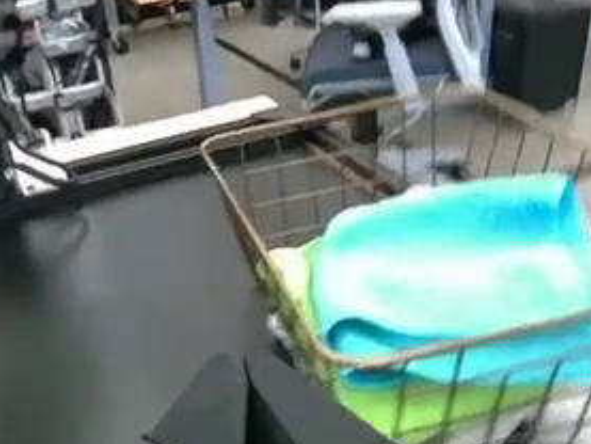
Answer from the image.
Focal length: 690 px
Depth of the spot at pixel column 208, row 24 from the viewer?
The depth is 2.57 m.
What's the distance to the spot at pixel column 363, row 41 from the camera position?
About 2.03 m from the camera.
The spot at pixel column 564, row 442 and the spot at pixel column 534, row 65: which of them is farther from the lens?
The spot at pixel column 534, row 65, it's more distant.
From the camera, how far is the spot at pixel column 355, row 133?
It's 0.84 m away.
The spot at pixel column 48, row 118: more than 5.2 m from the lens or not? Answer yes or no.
No
